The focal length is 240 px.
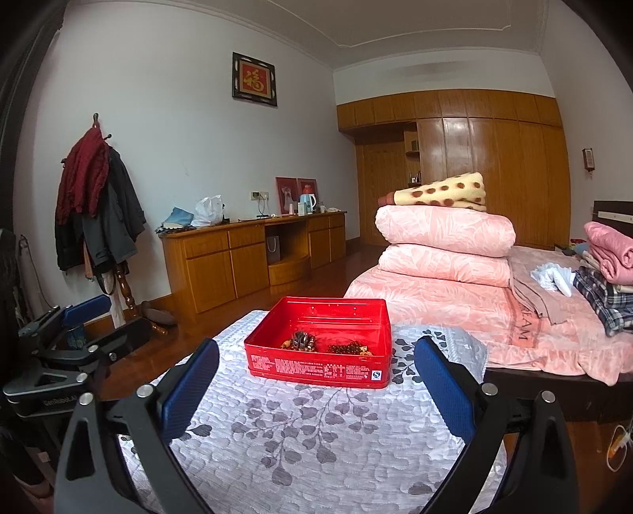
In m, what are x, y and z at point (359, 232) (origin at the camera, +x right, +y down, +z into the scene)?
(0.808, -0.698, 4.459)

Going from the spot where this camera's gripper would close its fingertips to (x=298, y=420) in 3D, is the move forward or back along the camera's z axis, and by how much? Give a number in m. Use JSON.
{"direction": "forward", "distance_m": 0.171}

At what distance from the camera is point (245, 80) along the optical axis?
2054 mm

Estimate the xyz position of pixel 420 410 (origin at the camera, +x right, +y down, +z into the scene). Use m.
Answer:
(0.153, 0.207, 0.291)

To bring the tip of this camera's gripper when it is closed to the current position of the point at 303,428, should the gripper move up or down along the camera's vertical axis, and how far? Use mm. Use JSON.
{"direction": "down", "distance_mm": 182}

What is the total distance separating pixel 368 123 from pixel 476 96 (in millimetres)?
1794

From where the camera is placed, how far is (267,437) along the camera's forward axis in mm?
266

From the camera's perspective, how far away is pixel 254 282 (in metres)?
2.04

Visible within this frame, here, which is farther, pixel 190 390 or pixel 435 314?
pixel 435 314

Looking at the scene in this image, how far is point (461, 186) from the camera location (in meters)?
0.88

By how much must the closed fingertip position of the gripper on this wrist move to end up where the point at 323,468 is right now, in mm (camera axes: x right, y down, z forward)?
(7, 199, 87)

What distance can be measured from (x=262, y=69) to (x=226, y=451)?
3390 mm

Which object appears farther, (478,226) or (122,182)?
(122,182)

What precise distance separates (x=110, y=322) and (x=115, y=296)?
12.24 inches

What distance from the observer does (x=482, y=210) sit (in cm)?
91.7

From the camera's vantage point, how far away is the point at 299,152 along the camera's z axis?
2.97m

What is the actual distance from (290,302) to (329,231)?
2.36 metres

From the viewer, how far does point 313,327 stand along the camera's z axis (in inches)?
22.45

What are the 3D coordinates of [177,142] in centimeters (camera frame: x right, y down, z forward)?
(-122.3, -112.3, 166.9)

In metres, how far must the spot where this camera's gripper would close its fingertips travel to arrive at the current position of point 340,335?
0.41

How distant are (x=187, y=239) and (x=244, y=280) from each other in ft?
2.02

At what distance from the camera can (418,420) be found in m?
0.27

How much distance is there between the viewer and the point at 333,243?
117.37 inches

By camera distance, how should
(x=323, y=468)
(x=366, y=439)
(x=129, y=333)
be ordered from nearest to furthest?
1. (x=129, y=333)
2. (x=323, y=468)
3. (x=366, y=439)

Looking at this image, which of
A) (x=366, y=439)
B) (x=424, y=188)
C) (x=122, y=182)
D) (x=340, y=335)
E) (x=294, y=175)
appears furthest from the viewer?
(x=294, y=175)

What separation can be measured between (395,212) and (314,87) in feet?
10.64

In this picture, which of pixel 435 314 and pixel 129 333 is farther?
pixel 435 314
